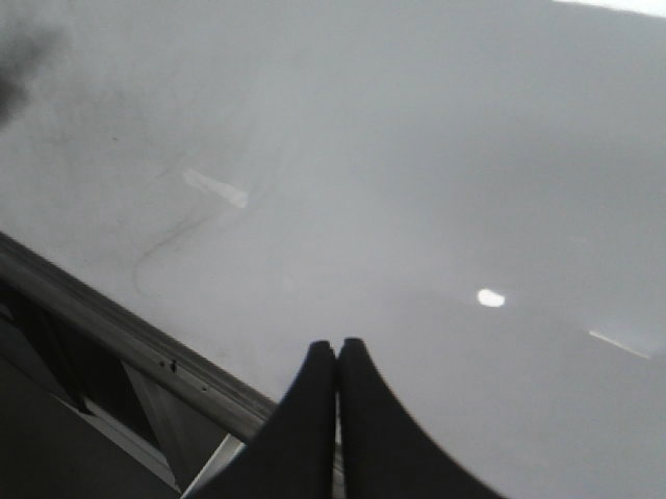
How far in the gripper's pointing direction does the metal edge rail at pixel (113, 338) lie beyond the fingertips? Reply in plain English.
About 10.2 centimetres.
Do we move right or left to line up with the metal edge rail at pixel (113, 338)? Reply in plain English.
I'd say left.
